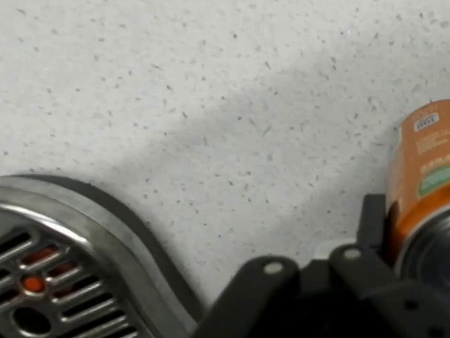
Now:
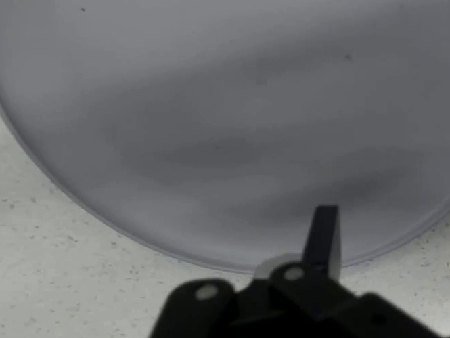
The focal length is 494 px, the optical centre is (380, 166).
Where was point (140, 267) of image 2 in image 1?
out of view
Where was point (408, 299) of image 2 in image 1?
out of view
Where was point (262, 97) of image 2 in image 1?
out of view
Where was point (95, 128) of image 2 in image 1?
out of view
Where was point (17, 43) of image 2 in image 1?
out of view
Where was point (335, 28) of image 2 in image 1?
out of view
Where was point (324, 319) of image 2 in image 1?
on the gripper
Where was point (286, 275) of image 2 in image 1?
on the gripper
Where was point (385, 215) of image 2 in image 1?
out of view
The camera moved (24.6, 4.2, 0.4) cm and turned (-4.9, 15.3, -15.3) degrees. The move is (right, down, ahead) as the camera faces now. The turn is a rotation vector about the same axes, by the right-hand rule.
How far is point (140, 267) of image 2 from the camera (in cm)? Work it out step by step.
Same point in image 1: out of view, so can't triangulate
Estimated depth ~ 32.8 cm
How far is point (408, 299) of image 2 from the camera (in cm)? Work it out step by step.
Same point in image 1: out of view, so can't triangulate
Estimated depth ~ 35.5 cm
